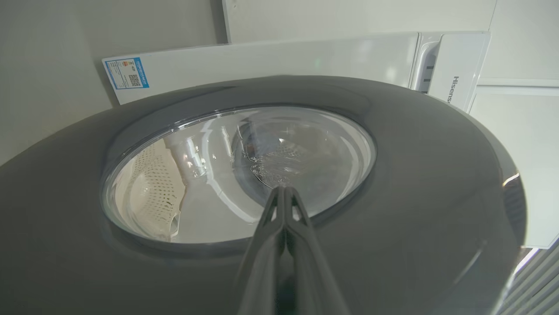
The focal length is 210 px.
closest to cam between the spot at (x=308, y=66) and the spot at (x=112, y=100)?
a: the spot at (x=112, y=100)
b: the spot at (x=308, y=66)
b: the spot at (x=308, y=66)

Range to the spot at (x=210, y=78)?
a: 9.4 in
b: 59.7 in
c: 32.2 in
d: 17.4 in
d: 17.4 in

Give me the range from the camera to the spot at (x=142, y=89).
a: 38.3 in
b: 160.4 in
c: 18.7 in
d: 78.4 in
c: 18.7 in

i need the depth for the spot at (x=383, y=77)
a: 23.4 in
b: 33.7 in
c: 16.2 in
c: 16.2 in

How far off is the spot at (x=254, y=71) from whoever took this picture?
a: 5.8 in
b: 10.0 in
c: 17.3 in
c: 17.3 in

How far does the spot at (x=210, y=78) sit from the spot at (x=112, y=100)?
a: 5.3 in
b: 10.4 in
b: 10.4 in

